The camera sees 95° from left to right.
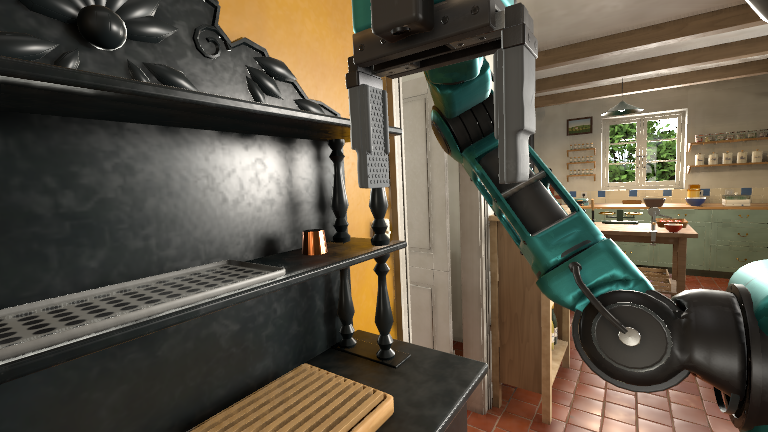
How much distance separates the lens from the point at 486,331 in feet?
6.82

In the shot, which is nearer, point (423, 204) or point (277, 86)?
point (277, 86)

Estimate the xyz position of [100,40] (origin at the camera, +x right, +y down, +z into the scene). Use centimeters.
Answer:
(-40.8, -25.2, 50.9)

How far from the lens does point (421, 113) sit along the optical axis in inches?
81.67

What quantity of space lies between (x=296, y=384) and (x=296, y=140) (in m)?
0.54

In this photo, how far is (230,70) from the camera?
700mm

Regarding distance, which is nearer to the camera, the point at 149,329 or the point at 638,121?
the point at 149,329

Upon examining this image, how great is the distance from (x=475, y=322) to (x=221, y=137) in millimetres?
1770

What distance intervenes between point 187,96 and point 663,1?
125.16 inches

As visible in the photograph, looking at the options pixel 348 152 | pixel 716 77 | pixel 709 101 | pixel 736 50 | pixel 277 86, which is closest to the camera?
pixel 277 86

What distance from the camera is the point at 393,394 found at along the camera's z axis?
735 mm

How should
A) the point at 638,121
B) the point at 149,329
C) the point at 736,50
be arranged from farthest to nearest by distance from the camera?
the point at 638,121 → the point at 736,50 → the point at 149,329

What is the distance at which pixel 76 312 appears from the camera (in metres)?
0.45

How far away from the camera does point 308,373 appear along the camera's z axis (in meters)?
0.75

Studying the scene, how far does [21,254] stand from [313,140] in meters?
0.57

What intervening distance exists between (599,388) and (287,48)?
2.64 m

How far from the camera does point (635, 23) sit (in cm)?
273.9

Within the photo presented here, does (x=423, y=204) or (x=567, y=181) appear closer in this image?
(x=423, y=204)

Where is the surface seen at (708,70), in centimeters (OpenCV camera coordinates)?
(373.3, -167.4, 407.0)

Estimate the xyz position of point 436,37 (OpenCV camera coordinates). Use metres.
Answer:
(0.031, -0.104, 0.206)

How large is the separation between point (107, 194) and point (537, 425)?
2.26 m

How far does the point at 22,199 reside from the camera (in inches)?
18.47

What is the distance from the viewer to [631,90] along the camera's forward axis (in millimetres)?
4496
